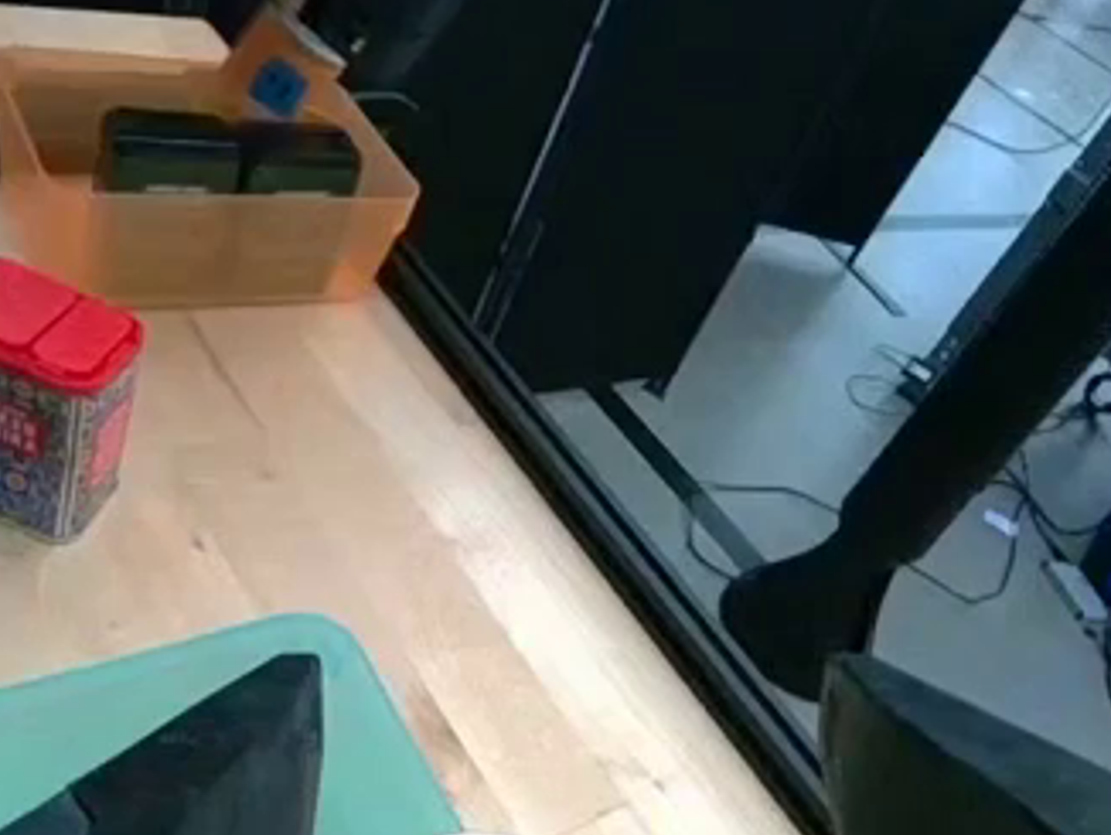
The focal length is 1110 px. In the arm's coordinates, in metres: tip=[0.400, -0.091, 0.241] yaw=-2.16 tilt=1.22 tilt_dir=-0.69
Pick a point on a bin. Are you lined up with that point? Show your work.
Bin: at (206, 141)
Going straight down, the gripper lands: below the picture
Offset right in the picture ≈ -0.090 m
Offset up in the picture ≈ 0.399 m
Picture right, in the arm's axes = (cos(yaw), sin(yaw)) = (cos(-2.16), sin(-2.16)) = (-0.556, -0.831)
Picture up, in the arm's axes = (-sin(yaw), cos(yaw)) = (0.831, -0.556)
Move = offset right × picture right + offset up × picture up = -0.090 × (-0.556, -0.831) + 0.399 × (0.831, -0.556) = (0.382, -0.147) m
New position = tip + move = (0.400, -0.091) + (0.382, -0.147) = (0.782, -0.238) m
Length of the move = √(0.382² + (-0.147)²) = 0.409 m
Lined up (within 0.02 m)? 0.409 ≥ 0.02, so no
